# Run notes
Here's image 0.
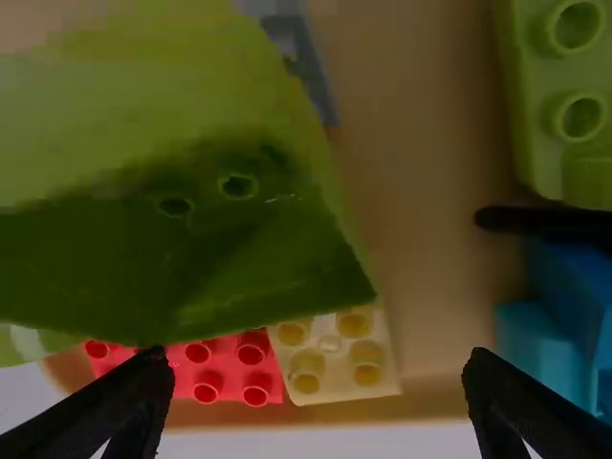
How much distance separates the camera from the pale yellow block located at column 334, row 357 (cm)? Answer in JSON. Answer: {"estimate_cm": 10.4}
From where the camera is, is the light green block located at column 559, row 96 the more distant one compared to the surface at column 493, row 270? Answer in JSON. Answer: {"estimate": false}
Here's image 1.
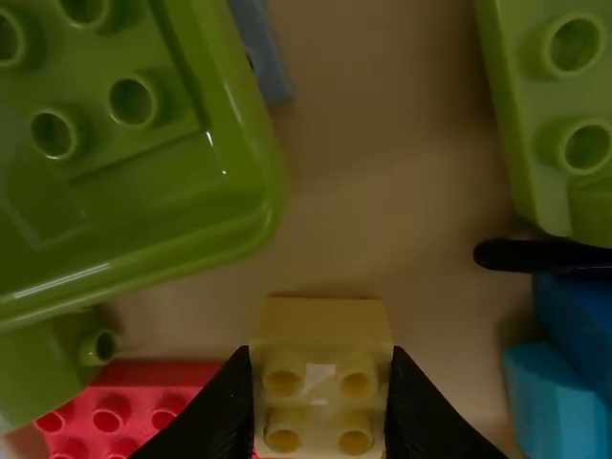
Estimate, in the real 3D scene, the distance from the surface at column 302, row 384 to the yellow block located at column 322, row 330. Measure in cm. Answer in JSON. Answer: {"estimate_cm": 1.3}
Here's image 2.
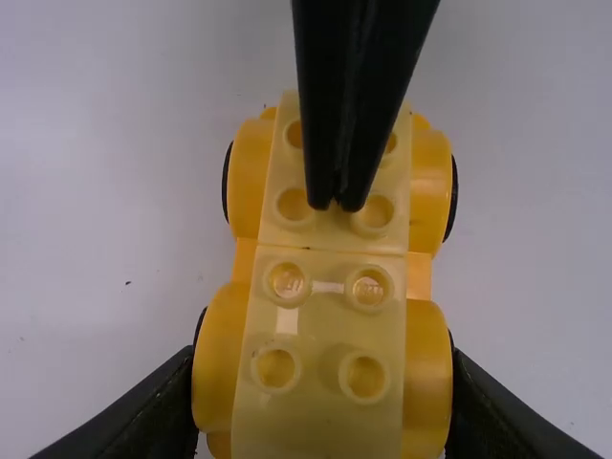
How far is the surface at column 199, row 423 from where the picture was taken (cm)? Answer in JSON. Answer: {"estimate_cm": 6.8}
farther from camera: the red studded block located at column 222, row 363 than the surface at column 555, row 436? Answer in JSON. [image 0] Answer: {"estimate": true}
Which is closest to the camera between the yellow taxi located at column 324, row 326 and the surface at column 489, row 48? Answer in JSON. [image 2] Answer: {"estimate": "yellow taxi located at column 324, row 326"}
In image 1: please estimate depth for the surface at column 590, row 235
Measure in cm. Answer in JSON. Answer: {"estimate_cm": 6.6}
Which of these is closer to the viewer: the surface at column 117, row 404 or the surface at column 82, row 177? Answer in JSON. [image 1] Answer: {"estimate": "surface at column 82, row 177"}
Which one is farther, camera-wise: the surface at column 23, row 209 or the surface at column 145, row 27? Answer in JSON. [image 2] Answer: {"estimate": "surface at column 145, row 27"}
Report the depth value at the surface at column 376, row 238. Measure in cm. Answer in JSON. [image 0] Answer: {"estimate_cm": 10.6}
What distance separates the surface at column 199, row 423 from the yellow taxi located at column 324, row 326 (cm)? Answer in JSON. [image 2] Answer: {"estimate_cm": 2.9}
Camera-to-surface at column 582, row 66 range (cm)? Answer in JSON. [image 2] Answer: {"estimate_cm": 13.5}
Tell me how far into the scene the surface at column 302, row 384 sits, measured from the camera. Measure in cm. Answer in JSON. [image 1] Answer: {"estimate_cm": 8.5}
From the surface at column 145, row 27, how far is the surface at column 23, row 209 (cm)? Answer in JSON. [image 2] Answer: {"estimate_cm": 8.3}
